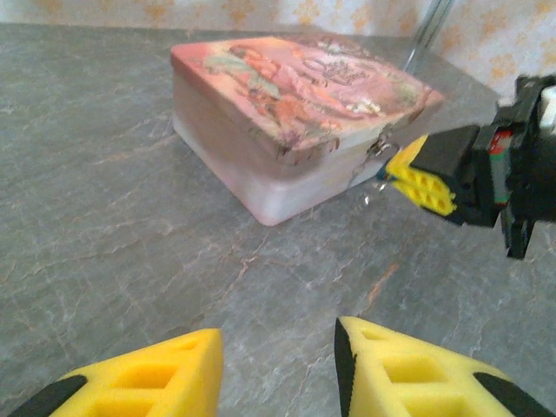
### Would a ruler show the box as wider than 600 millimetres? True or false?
false

